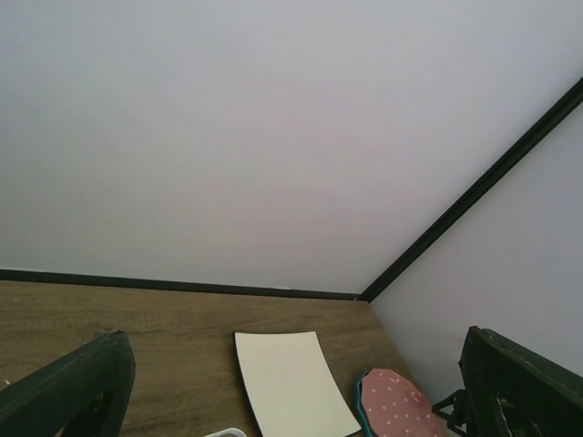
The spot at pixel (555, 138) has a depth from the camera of 81.7 centimeters.
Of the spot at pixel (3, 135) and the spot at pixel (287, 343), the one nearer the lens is the spot at pixel (3, 135).
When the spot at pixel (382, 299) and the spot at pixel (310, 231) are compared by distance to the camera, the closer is the spot at pixel (310, 231).
